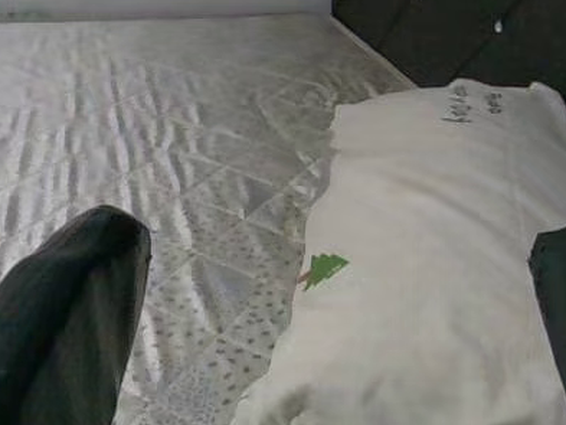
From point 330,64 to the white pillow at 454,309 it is 86.2 cm.
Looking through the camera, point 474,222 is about 48.5 cm away.
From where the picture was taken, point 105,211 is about 9.5 cm away.
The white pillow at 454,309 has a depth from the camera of 42.6 cm.
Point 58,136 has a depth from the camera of 89.3 cm.
